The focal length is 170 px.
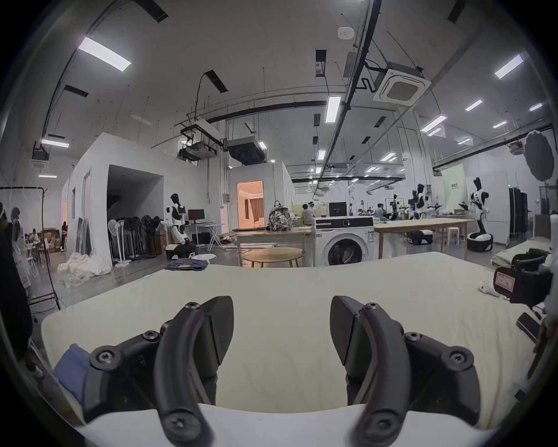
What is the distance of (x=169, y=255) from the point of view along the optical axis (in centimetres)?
327.9

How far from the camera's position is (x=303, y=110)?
579.5 cm

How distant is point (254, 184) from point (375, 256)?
616.3cm

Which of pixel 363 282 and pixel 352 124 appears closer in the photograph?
pixel 363 282

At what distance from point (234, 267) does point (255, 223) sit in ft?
19.86

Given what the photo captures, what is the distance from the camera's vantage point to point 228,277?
872mm

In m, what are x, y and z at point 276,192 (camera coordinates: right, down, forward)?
(-0.113, -1.257, 6.598)

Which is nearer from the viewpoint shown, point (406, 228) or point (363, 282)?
point (363, 282)

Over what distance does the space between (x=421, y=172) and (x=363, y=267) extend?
6862 millimetres

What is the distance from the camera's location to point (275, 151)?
28.695ft

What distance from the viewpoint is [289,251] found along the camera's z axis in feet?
6.79

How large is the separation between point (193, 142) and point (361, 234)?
586.7cm

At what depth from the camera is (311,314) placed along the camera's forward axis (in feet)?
1.65

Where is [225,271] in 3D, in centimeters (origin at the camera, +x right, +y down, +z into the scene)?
(-34.1, 29.8, 98.6)

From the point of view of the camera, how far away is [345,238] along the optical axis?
4.919 ft

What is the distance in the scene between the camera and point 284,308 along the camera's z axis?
0.55 metres

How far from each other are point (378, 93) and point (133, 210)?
308.73 inches

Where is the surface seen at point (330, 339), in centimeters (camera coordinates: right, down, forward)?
(13.8, 31.2, 36.4)

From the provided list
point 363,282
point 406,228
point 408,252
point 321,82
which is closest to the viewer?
point 363,282

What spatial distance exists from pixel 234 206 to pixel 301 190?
3.75 metres

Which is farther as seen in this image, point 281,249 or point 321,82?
point 321,82

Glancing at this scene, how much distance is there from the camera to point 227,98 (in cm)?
465.2

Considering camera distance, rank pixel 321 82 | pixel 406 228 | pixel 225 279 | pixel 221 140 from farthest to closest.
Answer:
pixel 221 140 > pixel 321 82 > pixel 406 228 > pixel 225 279
